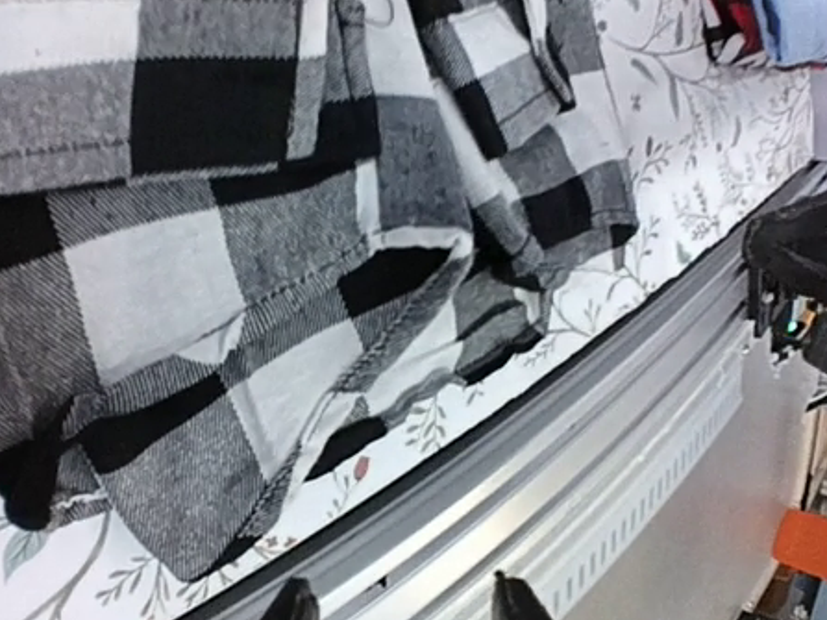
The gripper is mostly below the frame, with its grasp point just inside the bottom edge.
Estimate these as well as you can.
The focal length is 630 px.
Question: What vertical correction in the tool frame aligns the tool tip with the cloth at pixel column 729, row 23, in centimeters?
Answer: up: 9.0 centimeters

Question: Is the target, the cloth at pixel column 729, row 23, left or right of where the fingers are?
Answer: right

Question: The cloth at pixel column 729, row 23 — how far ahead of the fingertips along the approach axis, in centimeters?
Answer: approximately 30.2 centimeters

